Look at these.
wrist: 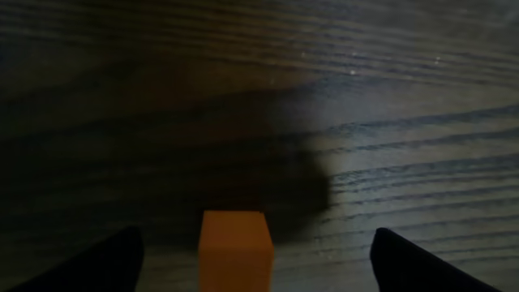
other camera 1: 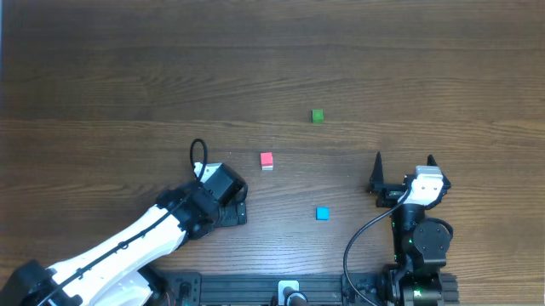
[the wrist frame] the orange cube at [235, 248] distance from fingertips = 1.5 centimeters.
